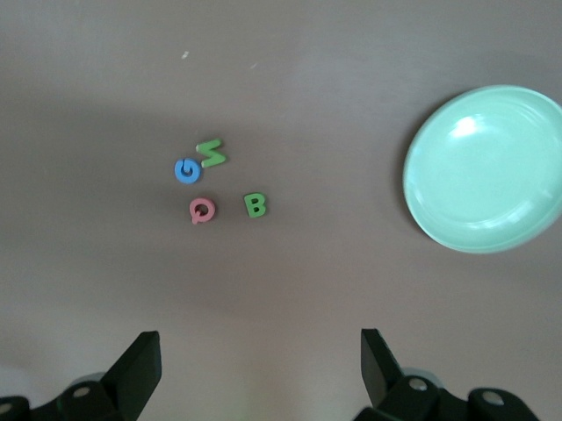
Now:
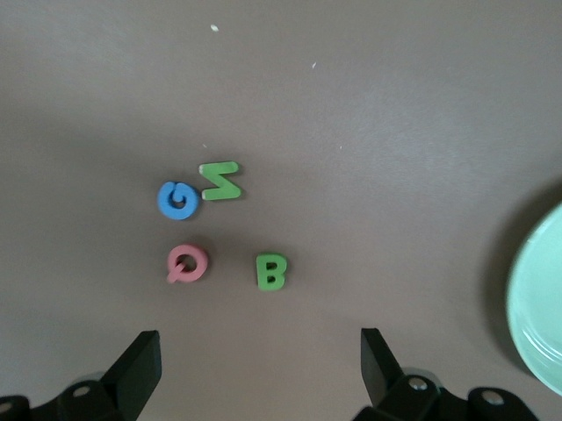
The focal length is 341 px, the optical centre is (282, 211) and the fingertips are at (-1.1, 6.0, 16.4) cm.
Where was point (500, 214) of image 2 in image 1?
[396, 137]
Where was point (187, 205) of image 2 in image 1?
[193, 173]
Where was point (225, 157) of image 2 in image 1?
[211, 136]
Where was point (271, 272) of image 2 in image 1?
[255, 205]
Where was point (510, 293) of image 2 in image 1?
[405, 177]
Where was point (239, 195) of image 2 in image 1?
[224, 159]
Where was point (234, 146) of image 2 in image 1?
[215, 128]
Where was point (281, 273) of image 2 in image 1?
[262, 204]
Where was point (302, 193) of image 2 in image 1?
[265, 150]
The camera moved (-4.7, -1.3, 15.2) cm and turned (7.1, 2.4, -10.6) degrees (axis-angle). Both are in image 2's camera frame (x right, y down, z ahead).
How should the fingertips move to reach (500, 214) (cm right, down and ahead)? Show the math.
Match in image 1: (396, 137)
Lens distortion: small
Without the rotation = (396, 137) rotated by (-7.1, -2.4, 10.6) degrees = (386, 201)
Parallax in x = 386 - 500 = -114 px
Pixels from centre = 386 - 282 = 104 px
Depth = (focal length × move right - pixels from centre × move ahead) / parallax = (341 × (-4.7) - 104 × 15.2) / (-114) = (-1602.7 - 1580.8) / (-114) = -3183.5 / (-114) = 27.9 cm
Right of the camera ≈ 18.0 cm
Down from the camera ≈ 0.2 cm
Offset = (right, down, depth) - fingertips = (18.0, 0.2, 27.9) - (-1.1, 6.0, 16.4) = (19.1, -5.8, 11.5) cm
Between the fingers? no
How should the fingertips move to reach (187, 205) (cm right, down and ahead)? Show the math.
Match in image 1: (193, 173)
Lens distortion: small
Without the rotation = (193, 173) rotated by (-7.1, -2.4, 10.6) degrees = (183, 198)
Parallax in y = 198 - 205 = -7 px, too small to triangulate
Depth ≈ 28.0 cm
Right of the camera = (x - centre x) × depth / focal length = (187 - 282) × 28.0 / 341 = -7.8 cm
Down from the camera = (y - centre y) × depth / focal length = (205 - 211) × 28.0 / 341 = -0.5 cm
Offset = (right, down, depth) - fingertips = (-7.8, -0.5, 28.0) - (-1.1, 6.0, 16.4) = (-6.7, -6.5, 11.6) cm
Between the fingers? no
